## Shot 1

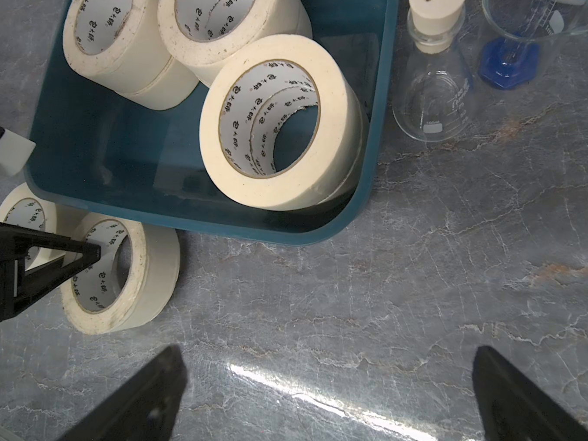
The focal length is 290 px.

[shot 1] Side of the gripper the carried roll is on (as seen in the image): left
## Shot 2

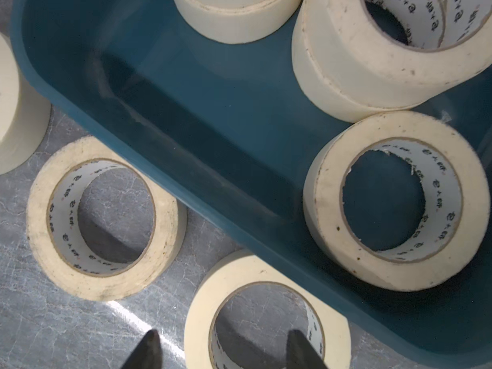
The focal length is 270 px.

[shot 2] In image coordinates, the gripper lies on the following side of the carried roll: left.
